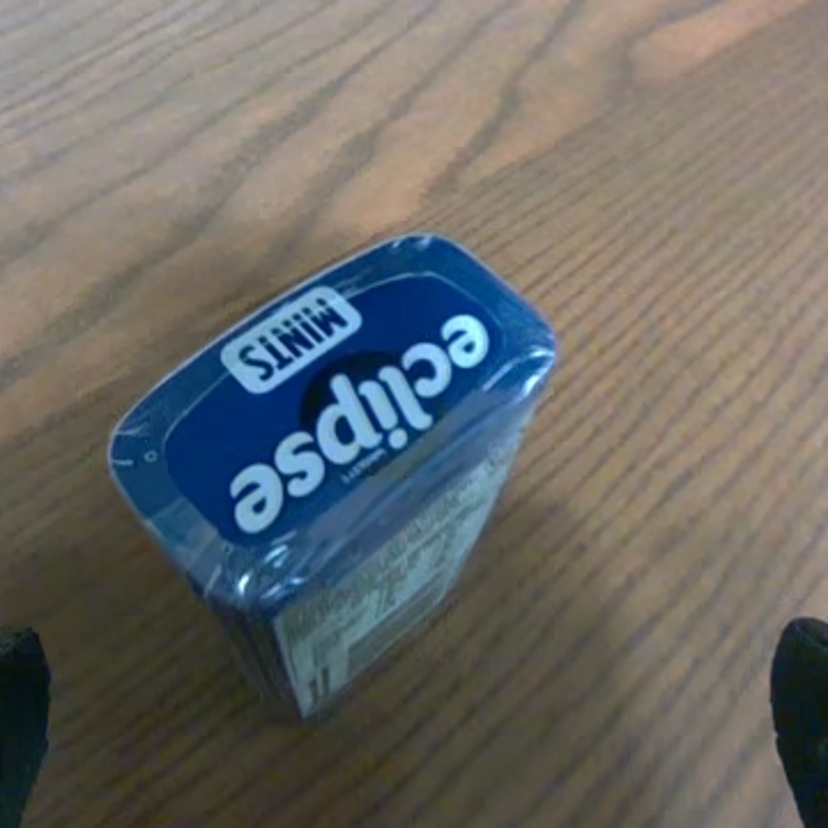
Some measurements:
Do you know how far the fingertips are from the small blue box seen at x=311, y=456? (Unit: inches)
1.8 in
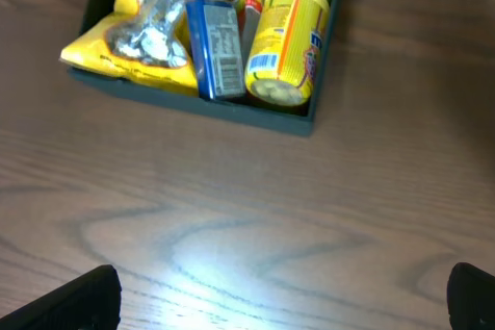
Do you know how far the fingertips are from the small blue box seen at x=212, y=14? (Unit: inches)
9.0 in
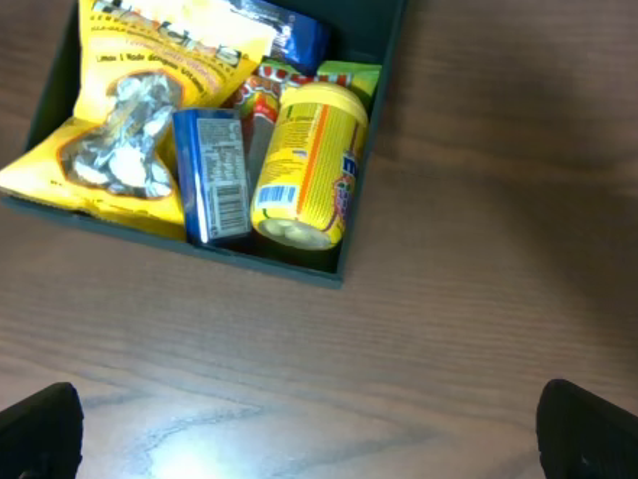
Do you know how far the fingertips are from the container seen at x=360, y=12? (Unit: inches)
10.8 in
